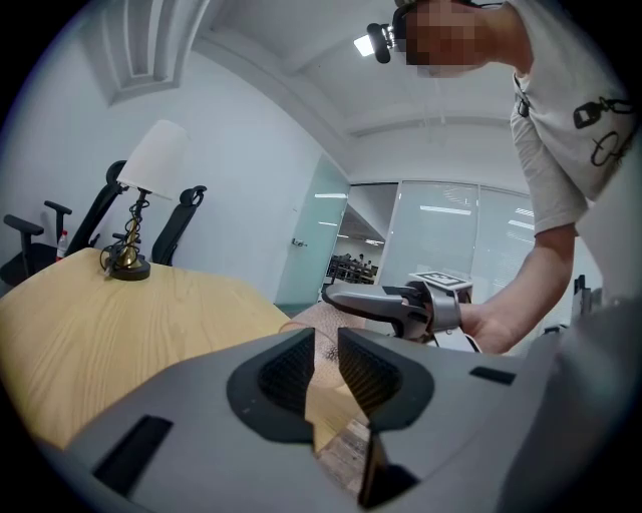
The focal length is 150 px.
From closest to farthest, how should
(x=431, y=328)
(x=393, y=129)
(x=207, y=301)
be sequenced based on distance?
(x=431, y=328)
(x=207, y=301)
(x=393, y=129)

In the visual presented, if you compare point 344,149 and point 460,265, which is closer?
point 460,265

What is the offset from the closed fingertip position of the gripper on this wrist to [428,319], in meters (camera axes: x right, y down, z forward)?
(0.092, 0.007, 0.011)

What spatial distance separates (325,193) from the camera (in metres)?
2.177

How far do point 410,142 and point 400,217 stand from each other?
4.514 feet

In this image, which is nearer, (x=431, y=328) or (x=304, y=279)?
(x=431, y=328)

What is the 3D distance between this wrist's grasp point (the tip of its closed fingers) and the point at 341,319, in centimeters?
3.2

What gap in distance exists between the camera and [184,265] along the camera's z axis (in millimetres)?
1081

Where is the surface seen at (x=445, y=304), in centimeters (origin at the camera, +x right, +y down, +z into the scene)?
(11.1, 4.4, 11.3)

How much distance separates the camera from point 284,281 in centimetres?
195.3

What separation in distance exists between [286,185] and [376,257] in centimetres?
316.2

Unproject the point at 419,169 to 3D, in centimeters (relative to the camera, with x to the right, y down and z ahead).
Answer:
(139.5, -125.6, 182.0)

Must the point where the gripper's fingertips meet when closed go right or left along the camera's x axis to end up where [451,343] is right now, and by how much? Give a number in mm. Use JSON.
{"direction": "right", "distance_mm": 100}

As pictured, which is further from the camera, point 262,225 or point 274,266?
point 274,266

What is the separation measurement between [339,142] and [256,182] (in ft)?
6.050

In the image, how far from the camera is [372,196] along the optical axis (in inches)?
123.23

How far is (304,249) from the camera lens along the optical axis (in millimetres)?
2100

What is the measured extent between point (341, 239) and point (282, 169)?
10.477ft

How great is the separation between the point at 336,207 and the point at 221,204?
1693 mm

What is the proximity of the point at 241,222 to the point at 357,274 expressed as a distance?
3123mm

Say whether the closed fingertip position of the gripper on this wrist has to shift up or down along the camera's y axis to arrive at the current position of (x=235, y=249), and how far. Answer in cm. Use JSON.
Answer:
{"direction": "up", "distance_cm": 11.3}

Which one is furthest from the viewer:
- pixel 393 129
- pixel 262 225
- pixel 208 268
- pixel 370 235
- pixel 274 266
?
pixel 370 235

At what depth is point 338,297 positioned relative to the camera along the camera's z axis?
0.455 feet

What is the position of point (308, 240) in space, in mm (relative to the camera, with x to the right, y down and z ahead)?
(-218, -209, 2122)

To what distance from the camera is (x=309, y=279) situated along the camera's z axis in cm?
227.9

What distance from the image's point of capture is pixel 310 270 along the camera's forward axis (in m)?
2.254

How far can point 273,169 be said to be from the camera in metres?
1.524
